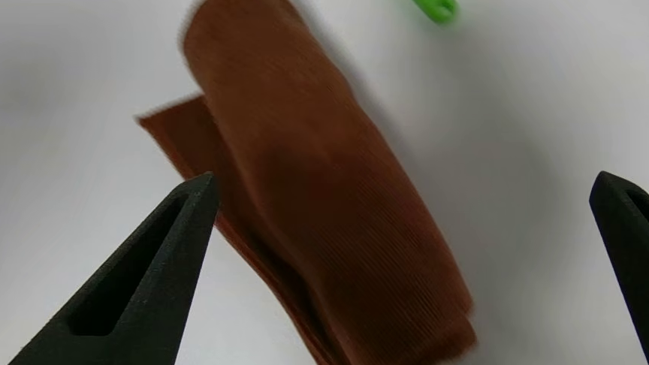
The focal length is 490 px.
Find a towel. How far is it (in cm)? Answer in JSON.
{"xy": [324, 221], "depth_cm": 17.2}
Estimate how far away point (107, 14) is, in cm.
25.8
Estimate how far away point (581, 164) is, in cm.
22.5
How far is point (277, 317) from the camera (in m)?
0.221
